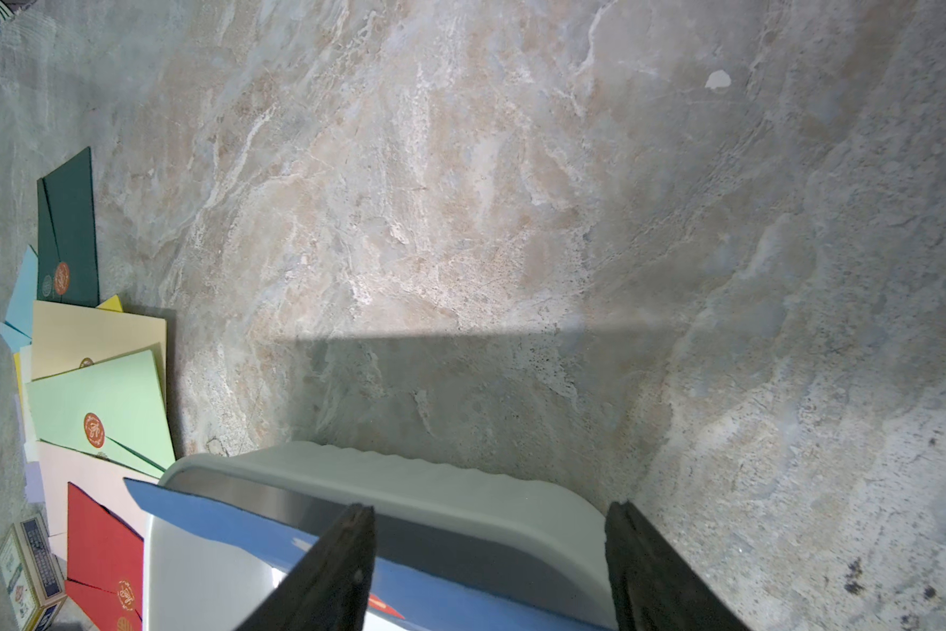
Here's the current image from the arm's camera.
Current distance from fingertips to the red envelope at x=104, y=544, in centimetres?
Answer: 42.0 centimeters.
If you want to line up with the pale green envelope at x=111, y=390, is it a left or a right move?
Answer: Left.
Teleop check — nudging the hand 10 centimeters forward, would it still be short of the pale green envelope at x=111, y=390?
Answer: Yes.
